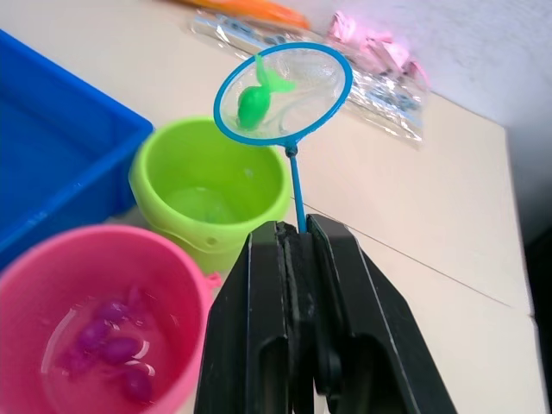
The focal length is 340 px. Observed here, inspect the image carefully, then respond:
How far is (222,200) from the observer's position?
0.304 meters

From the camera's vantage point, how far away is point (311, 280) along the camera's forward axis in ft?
0.224

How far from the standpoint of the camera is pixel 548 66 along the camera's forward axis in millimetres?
531

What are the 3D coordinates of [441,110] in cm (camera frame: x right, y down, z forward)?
(27.5, -15.7, 55.8)

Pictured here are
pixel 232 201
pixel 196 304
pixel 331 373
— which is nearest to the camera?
pixel 331 373

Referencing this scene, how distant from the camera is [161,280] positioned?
0.211 meters

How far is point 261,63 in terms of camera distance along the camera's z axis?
0.173m

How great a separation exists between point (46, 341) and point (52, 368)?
0.67 inches

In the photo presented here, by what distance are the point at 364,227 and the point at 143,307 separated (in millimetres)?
230

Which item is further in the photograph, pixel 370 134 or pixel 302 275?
pixel 370 134

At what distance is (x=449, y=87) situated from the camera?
589mm

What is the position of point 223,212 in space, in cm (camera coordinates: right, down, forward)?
(-4.6, 0.7, 29.7)

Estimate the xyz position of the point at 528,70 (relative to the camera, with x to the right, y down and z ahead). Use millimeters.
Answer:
(410, -219, 540)

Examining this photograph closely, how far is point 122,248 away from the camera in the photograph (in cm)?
20.3

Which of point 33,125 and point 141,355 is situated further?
point 33,125

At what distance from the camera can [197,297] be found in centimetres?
18.8

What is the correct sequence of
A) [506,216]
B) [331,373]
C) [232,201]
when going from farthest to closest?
1. [506,216]
2. [232,201]
3. [331,373]

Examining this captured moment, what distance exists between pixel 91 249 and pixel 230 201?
129mm

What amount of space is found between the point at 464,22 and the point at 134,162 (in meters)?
0.551

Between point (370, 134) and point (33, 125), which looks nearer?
point (33, 125)

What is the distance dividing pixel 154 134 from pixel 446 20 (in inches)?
20.43

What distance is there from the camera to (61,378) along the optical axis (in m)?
0.199

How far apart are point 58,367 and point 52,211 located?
9.4cm
